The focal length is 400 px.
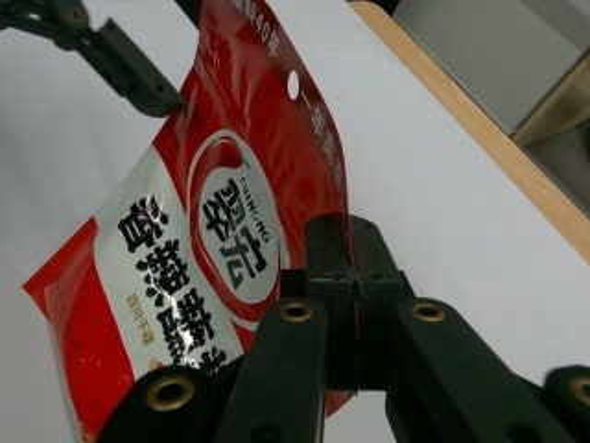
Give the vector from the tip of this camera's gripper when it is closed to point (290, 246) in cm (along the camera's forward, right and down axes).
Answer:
(2.4, -1.2, 0.2)

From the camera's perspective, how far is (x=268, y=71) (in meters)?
0.137

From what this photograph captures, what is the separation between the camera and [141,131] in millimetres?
335

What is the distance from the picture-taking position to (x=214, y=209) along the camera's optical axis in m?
0.177

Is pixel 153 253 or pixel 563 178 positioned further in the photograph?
pixel 563 178

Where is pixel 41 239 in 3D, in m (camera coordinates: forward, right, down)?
(0.264, -0.166, 0.011)

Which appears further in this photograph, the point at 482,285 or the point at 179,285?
the point at 482,285

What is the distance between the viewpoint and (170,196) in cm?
20.0

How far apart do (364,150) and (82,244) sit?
0.262 metres

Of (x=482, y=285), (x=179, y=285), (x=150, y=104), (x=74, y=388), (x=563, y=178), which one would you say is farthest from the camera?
(x=563, y=178)

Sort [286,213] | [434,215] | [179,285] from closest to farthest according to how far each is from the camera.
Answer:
[286,213] → [179,285] → [434,215]

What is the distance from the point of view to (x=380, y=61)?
1.596 ft

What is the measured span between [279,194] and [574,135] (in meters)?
1.977

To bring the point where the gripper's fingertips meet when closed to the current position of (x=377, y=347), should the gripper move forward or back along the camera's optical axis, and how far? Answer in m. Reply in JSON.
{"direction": "back", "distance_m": 0.034}

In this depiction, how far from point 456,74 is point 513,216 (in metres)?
1.357

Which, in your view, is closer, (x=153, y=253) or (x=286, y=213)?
(x=286, y=213)

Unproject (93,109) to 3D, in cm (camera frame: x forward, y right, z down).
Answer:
(33.6, -16.9, -9.3)

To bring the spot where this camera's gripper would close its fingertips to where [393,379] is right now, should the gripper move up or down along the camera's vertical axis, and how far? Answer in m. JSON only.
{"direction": "down", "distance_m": 0.023}

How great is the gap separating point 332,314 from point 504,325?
0.288 m

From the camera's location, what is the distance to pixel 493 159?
460 mm

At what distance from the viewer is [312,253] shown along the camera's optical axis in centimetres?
9.0

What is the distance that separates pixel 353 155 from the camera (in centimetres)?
38.1

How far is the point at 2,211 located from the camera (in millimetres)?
268

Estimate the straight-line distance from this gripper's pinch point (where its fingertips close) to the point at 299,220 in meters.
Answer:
0.021

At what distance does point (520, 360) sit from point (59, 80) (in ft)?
1.443

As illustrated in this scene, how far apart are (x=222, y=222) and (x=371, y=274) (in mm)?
105

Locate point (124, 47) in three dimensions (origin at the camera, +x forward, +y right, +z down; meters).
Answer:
(0.156, -0.066, -0.068)
